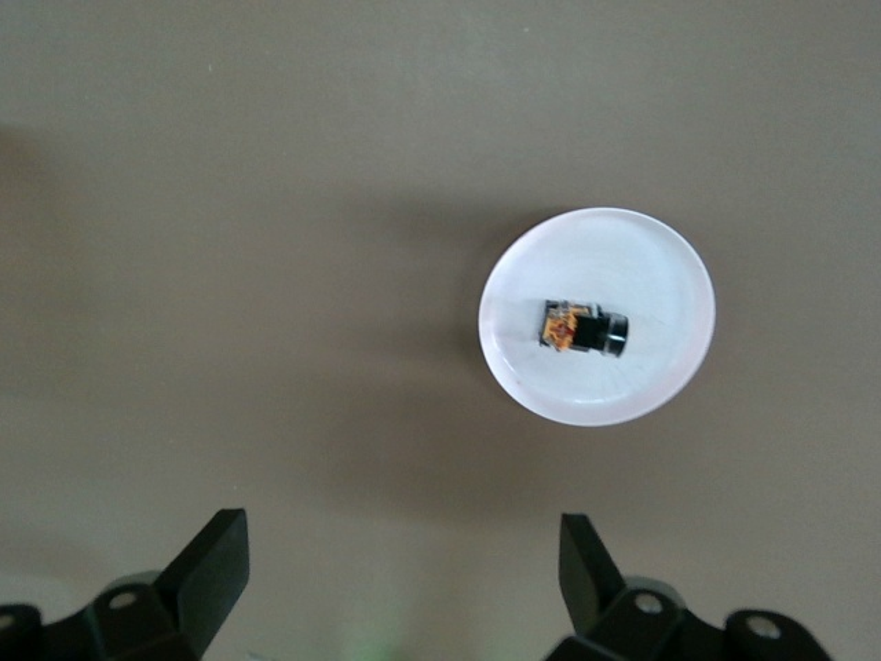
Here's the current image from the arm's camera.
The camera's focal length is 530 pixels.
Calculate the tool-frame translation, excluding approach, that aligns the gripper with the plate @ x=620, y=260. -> You'd move 6.0 in to the right and 3.4 in up.
